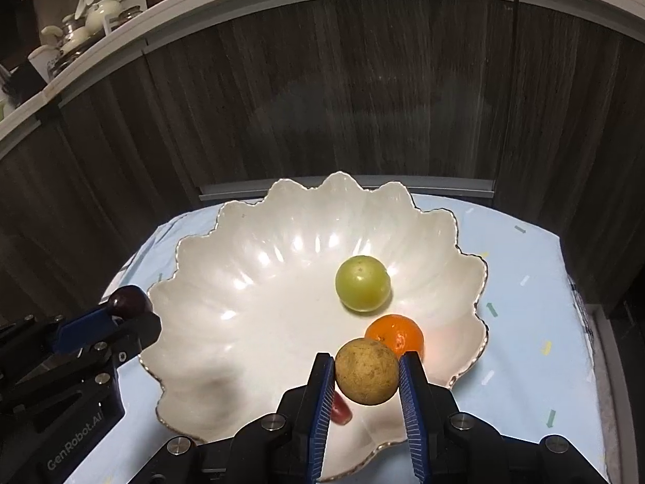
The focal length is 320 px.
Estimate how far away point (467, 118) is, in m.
0.42
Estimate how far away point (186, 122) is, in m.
0.46
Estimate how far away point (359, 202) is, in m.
0.32
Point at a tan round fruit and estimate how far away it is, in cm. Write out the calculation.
Location: (365, 364)
Opposite edges: (366, 338), (366, 404)
Apparent size = 404 - 338 = 66 px
Real size ~ 2.5 cm
Depth = focal length * real size / apparent size = 320 * 2.5 / 66 = 12.1 cm
